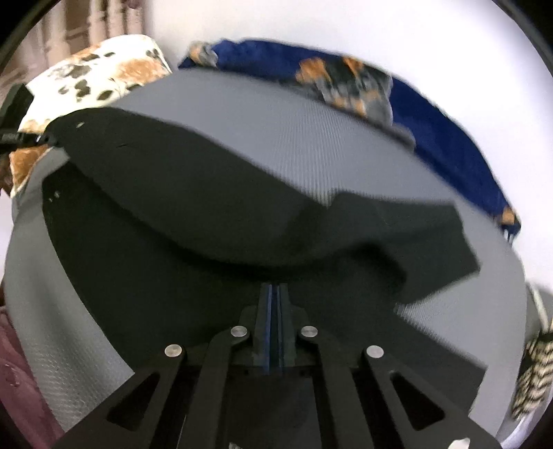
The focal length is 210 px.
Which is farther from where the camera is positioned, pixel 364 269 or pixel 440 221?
pixel 440 221

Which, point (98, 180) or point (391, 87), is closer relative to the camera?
point (98, 180)

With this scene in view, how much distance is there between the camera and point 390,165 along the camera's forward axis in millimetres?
312

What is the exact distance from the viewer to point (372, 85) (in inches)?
12.13

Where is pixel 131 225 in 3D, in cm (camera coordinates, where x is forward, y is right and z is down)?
(20.3, -16.3, -1.1)

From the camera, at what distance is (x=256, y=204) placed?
0.752 ft

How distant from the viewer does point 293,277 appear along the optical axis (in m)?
0.194

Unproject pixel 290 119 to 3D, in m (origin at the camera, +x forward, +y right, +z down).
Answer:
(0.342, 0.027, -0.206)

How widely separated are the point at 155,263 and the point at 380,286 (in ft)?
0.746

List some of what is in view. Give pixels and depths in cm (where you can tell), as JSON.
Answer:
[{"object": "pants", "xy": [207, 214], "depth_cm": 21.6}, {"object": "striped cloth", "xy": [532, 372]}]

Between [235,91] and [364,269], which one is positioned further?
[235,91]

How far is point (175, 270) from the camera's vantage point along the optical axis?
0.185m

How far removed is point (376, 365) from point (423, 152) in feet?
1.388

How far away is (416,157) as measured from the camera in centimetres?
34.0

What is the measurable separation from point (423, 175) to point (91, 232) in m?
0.528

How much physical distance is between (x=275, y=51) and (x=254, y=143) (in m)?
0.284

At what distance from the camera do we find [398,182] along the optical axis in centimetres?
29.5

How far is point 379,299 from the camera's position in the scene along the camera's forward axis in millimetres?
190
